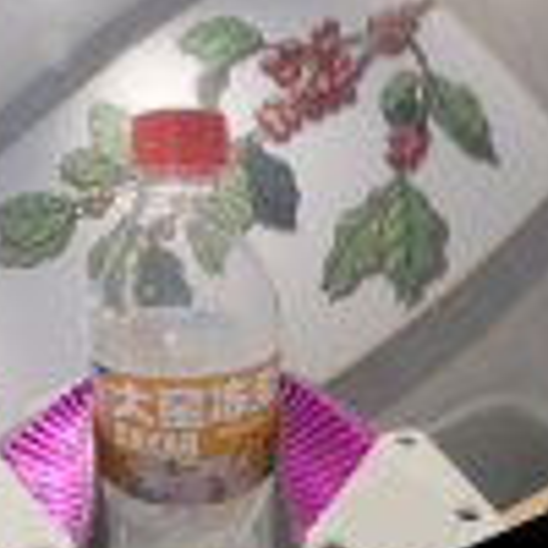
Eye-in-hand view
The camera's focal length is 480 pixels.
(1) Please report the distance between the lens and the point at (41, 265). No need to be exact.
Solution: 140 cm.
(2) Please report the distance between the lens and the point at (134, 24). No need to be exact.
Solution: 151 cm.
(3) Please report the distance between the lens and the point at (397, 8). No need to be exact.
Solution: 136 cm.
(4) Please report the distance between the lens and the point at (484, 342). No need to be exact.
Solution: 124 cm.
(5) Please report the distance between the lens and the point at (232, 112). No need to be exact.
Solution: 138 cm.
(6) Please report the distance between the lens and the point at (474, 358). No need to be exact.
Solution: 124 cm.
